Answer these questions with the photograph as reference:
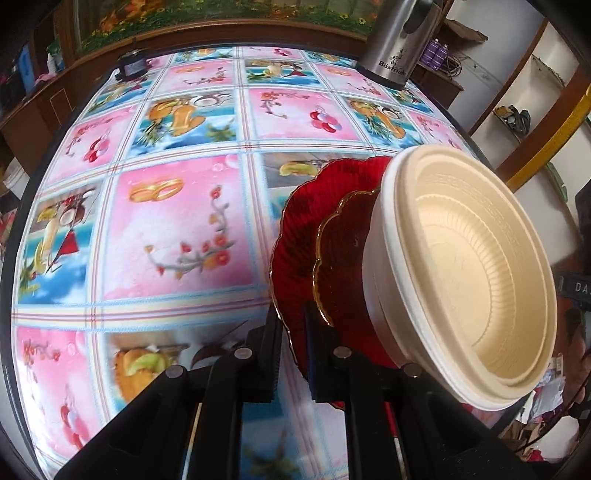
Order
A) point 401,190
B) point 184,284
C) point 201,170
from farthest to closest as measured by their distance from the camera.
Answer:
1. point 201,170
2. point 184,284
3. point 401,190

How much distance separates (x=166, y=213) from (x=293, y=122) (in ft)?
0.584

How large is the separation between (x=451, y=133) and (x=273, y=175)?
432 millimetres

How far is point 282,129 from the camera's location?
232mm

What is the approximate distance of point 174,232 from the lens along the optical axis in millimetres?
160

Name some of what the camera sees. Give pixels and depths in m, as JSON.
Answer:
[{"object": "table", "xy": [177, 222], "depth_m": 0.164}]

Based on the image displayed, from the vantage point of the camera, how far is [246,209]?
0.591 ft

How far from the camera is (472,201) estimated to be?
0.123 metres

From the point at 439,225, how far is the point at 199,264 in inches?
6.75

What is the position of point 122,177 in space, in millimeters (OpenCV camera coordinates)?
(-171, -71, 169)

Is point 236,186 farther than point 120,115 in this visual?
No

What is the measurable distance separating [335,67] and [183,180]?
0.425 metres

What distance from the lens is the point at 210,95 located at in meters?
0.245

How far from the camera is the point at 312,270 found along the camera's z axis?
0.396 ft

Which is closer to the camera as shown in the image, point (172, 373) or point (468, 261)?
point (172, 373)

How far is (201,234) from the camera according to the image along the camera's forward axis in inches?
6.45

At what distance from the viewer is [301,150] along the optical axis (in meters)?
0.220

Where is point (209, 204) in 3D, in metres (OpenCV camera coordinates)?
(-0.070, -0.037, 0.176)
